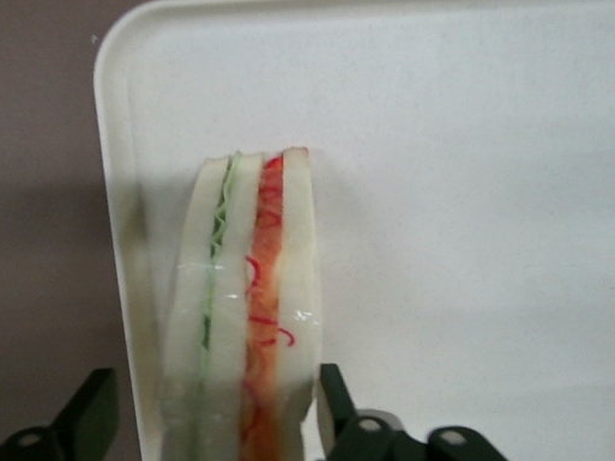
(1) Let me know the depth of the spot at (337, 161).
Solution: 21.0cm.
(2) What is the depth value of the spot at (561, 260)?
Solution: 22.3cm.
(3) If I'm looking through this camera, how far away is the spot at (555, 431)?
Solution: 23.8cm.
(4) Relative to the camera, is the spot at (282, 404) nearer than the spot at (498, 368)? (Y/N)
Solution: Y.
